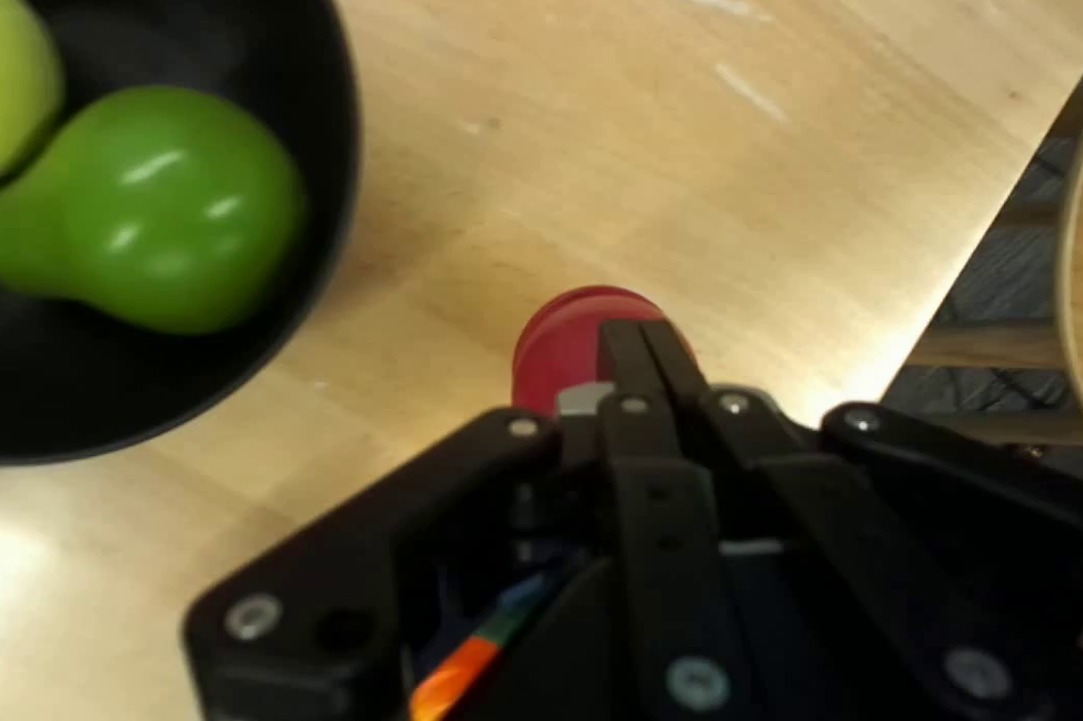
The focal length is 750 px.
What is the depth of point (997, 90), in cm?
28.2
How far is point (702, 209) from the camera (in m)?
0.28
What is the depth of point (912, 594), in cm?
7.6
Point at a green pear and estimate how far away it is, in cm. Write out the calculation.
Position in the image: (143, 226)
Edges: (109, 314), (173, 88)
Apparent span = sqrt((173 - 109)^2 + (314 - 88)^2) = 235 px
Actual span ≈ 6.3 cm
Depth = focal length * actual span / apparent span = 750 * 6.3 / 235 = 20.1 cm
